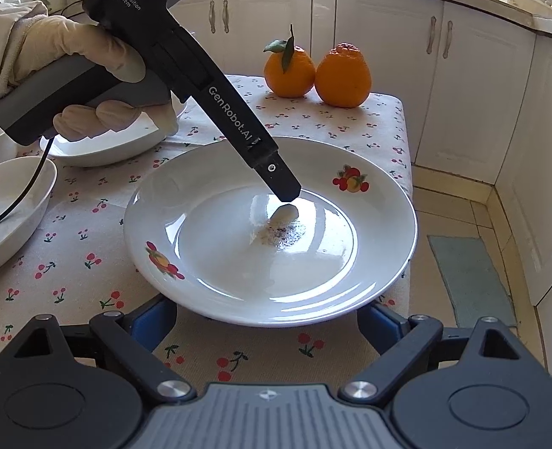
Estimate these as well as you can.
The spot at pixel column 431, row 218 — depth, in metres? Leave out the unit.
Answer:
1.099
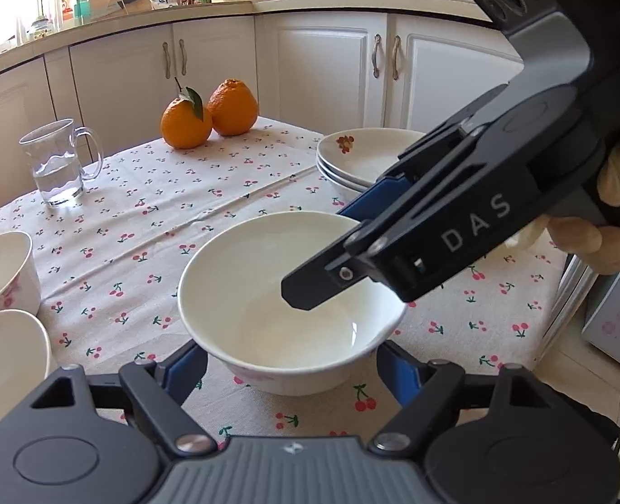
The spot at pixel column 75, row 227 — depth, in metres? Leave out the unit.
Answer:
0.302
